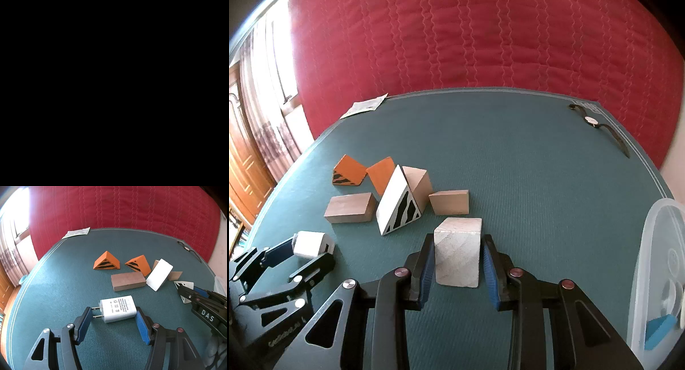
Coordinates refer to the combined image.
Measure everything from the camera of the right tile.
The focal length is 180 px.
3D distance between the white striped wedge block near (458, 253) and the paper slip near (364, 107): 494 mm
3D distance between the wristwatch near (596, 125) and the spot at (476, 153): 252 mm
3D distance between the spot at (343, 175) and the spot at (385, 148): 81 mm
